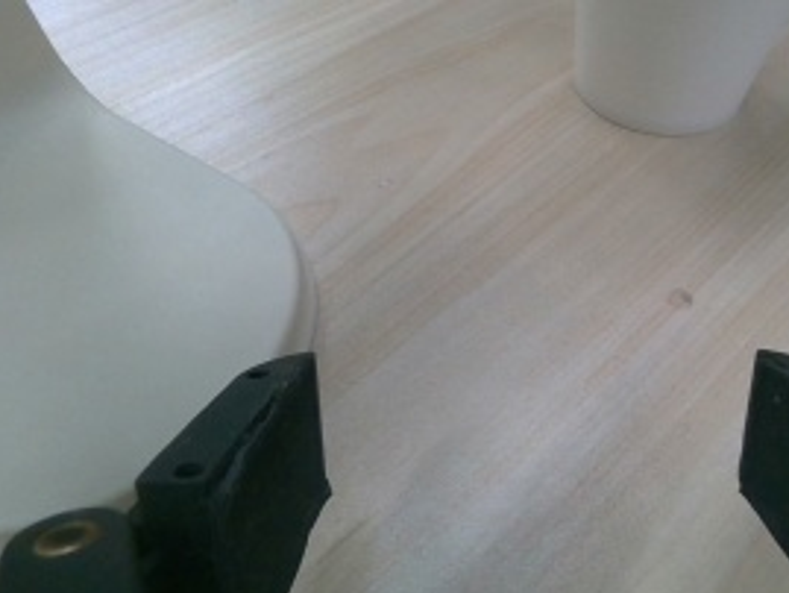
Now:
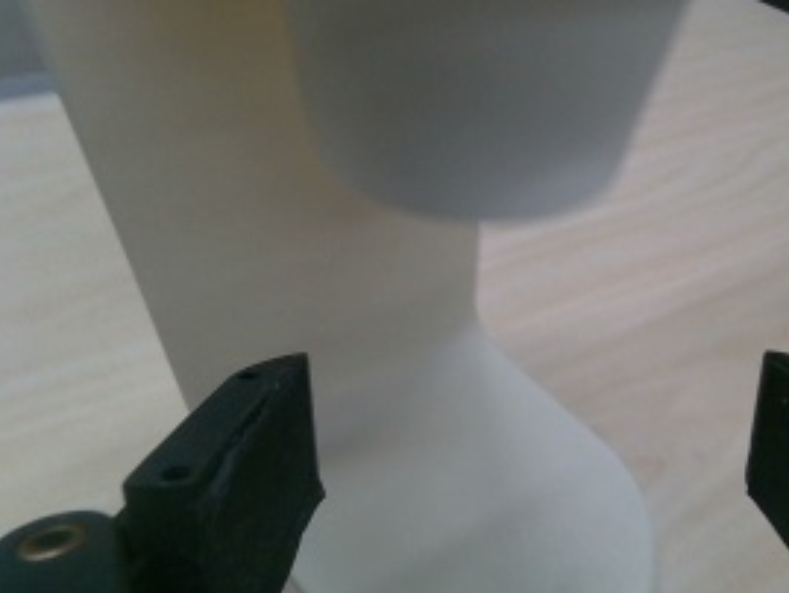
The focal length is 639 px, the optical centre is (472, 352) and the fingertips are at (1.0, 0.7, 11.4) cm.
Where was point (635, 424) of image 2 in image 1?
[307, 166]
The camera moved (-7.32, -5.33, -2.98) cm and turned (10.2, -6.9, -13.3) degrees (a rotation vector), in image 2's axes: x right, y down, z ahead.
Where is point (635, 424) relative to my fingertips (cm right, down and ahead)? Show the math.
Match in image 1: (307, 166)
Lens distortion: small
With the camera's turn undone = (307, 166) rotated by (-10.2, 6.9, 13.3) degrees = (423, 264)
Parallax in x = 423 − 635 = -212 px
Pixels from centre = 423 − 472 = -49 px
Depth = (focal length × move right − pixels from centre × move ahead) / parallax = (639 × (-7.32) − (-49) × (-2.98)) / (-212) = (-4677.48 − 146.02) / (-212) = -4823.5 / (-212) = 22.8 cm
Right of the camera = (x − centre x) × depth / focal length = (635 − 472) × 22.8 / 639 = 5.8 cm
Down from the camera = (y − centre y) × depth / focal length = (424 − 352) × 22.8 / 639 = 2.6 cm
Offset = (right, down, depth) − fingertips = (5.8, 2.6, 22.8) − (1.0, 0.7, 11.4) = (4.8, 1.9, 11.4) cm
Would closing now pinch that exact spot? no
